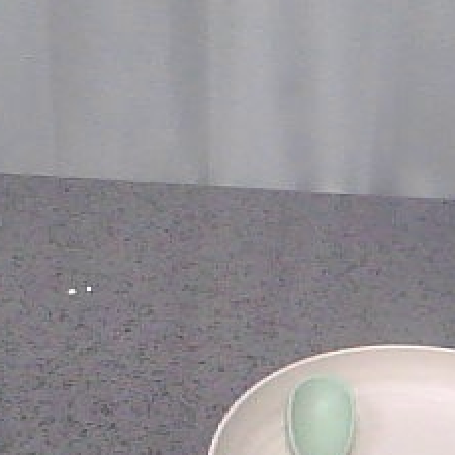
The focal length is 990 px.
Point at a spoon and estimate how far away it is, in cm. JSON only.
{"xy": [318, 415], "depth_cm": 51.3}
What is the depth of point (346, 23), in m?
0.740
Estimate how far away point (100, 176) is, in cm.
80.4
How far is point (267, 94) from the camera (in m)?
0.770
